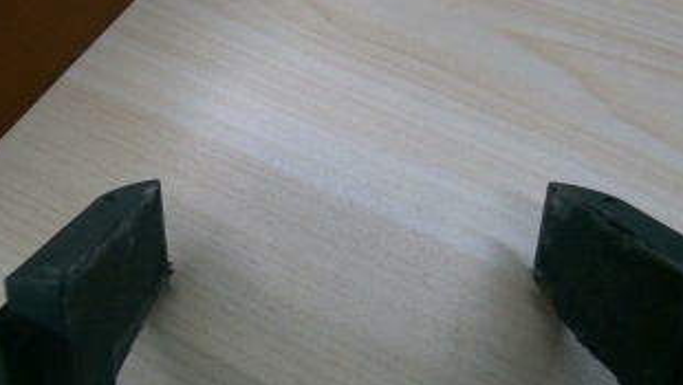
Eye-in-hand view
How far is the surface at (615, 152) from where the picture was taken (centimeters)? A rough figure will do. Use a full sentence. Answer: The surface at (615, 152) lies at roughly 12 cm from the camera.
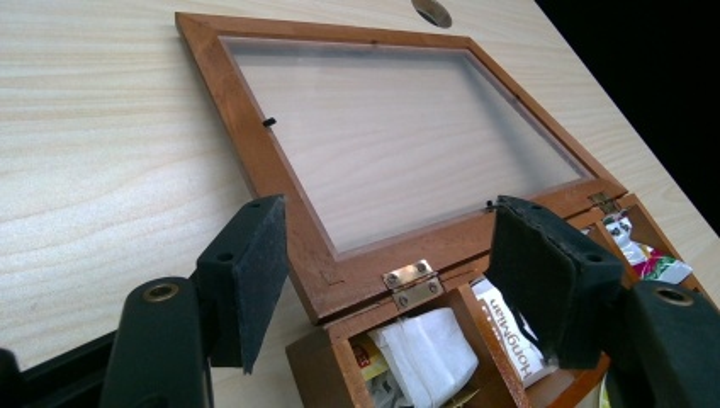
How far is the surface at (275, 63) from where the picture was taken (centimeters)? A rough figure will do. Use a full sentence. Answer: The surface at (275, 63) lies at roughly 24 cm from the camera.
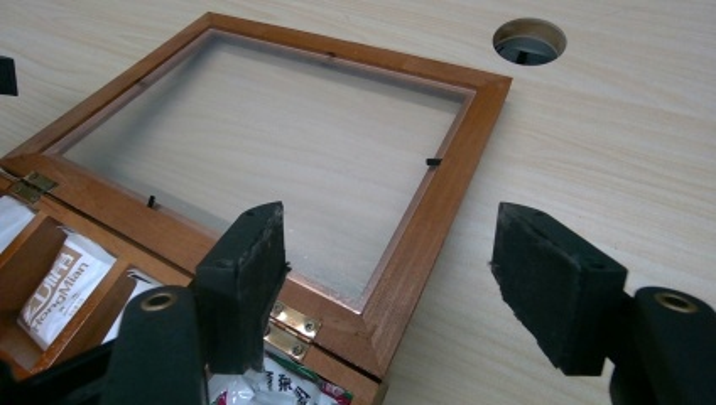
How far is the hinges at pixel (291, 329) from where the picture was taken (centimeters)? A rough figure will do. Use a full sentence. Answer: The hinges at pixel (291, 329) lies at roughly 15 cm from the camera.
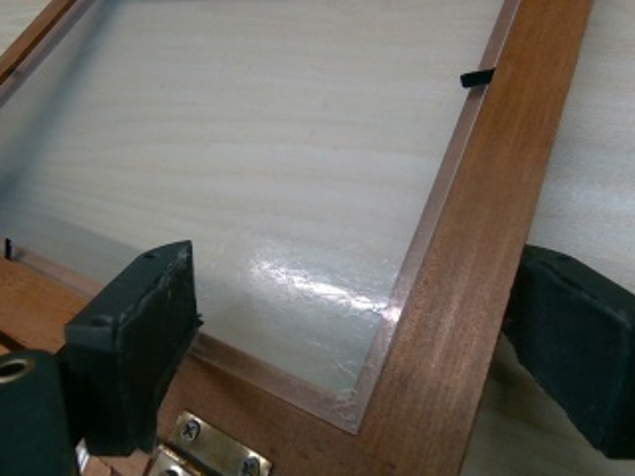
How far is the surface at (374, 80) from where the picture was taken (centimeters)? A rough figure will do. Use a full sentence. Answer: The surface at (374, 80) lies at roughly 16 cm from the camera.
